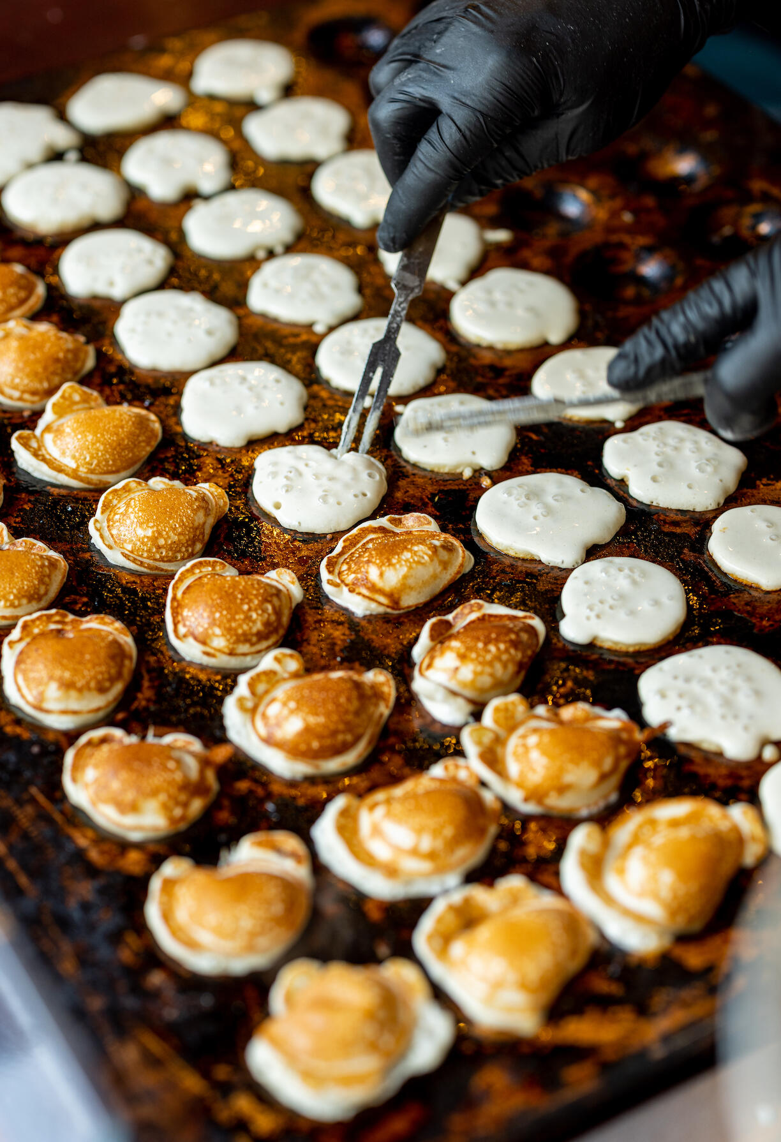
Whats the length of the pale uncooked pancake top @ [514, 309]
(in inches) ~2 in
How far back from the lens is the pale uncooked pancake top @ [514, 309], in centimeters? ~54 cm
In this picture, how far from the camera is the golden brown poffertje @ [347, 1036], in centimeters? ~36 cm
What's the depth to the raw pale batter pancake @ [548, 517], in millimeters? ~475 mm
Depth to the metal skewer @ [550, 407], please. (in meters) ~0.46 m
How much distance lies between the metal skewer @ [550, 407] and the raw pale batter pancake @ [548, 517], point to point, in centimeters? ~4 cm
